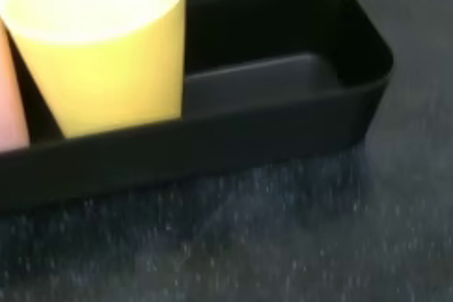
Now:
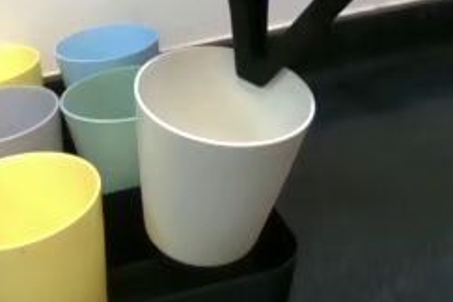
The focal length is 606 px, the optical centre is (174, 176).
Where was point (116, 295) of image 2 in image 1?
[191, 102]
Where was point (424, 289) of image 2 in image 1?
out of view
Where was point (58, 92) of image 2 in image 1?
out of view
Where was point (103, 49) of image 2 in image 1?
out of view
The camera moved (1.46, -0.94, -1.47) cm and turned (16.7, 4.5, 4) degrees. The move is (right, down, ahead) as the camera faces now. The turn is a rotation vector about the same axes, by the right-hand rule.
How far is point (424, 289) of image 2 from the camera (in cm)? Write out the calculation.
Same point in image 1: out of view, so can't triangulate
Estimated depth ≈ 30.9 cm
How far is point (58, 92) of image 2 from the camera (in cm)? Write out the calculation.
Same point in image 1: out of view, so can't triangulate
Estimated depth ≈ 46.4 cm
